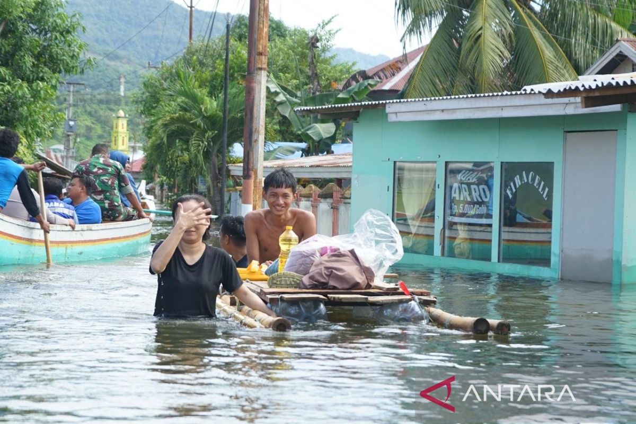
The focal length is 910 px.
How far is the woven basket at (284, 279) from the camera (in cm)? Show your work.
Opposite edges: (267, 279), (301, 279)
Physical span ≈ 31.5 cm
Span in pixels = 301 − 267 = 34 px
Depth = focal length × physical span / span in pixels = 910 × 31.5 / 34 = 843.1 cm
